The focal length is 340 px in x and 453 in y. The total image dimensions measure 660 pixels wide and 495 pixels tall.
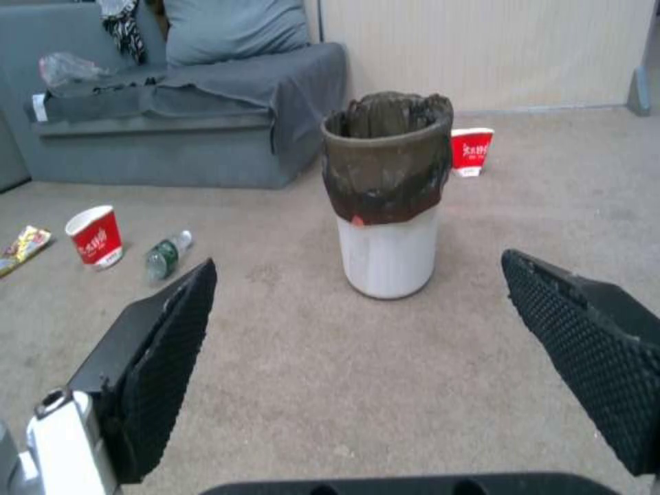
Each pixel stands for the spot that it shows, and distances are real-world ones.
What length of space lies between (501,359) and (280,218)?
63.5cm

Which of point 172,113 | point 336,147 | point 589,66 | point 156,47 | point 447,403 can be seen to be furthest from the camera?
point 156,47

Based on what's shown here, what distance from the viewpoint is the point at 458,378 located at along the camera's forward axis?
1.533 ft

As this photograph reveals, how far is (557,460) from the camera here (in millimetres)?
374

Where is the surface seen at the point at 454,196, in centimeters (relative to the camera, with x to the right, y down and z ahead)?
(35.1, -11.7, 92.0)

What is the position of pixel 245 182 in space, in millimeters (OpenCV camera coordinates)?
(-284, -186, 1172)

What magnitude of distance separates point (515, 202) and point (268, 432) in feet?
2.451

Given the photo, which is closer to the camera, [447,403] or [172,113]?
[447,403]

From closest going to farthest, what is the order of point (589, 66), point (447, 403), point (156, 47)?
point (447, 403) → point (589, 66) → point (156, 47)

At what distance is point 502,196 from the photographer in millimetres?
883

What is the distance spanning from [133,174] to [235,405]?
1144mm

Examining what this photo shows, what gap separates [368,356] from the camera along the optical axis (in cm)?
52.0

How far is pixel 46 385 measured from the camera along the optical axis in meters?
0.569

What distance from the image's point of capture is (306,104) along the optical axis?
3.662ft

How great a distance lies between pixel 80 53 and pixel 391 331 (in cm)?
182.9

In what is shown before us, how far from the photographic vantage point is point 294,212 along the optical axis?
972 millimetres

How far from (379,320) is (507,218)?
424mm

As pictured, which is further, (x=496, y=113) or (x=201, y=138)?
(x=496, y=113)

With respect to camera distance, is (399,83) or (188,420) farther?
(399,83)

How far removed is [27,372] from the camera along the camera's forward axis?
59.3cm

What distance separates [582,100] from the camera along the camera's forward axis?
57.69 inches

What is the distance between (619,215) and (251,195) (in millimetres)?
986

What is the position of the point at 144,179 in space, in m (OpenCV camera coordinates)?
(-0.729, -0.221, 1.332)
